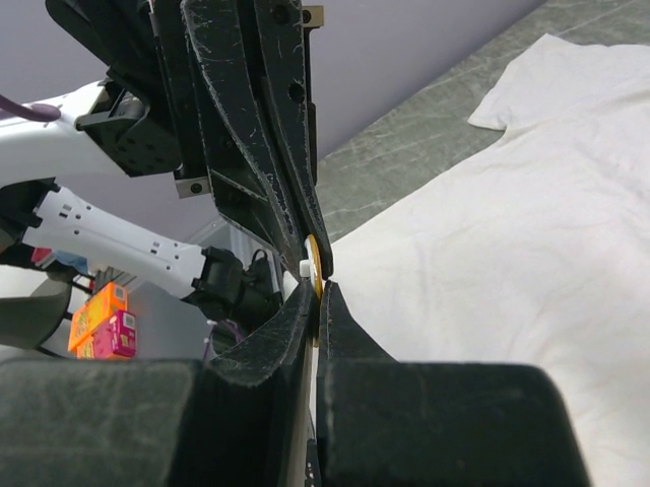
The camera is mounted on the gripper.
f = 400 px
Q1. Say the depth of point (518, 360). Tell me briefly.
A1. It's roughly 40.8 cm from the lens.

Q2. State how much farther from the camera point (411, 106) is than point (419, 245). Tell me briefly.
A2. Point (411, 106) sits 16.1 cm further back.

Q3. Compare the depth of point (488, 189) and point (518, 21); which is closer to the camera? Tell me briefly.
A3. Point (488, 189), it seems.

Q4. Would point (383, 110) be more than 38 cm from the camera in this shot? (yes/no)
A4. Yes

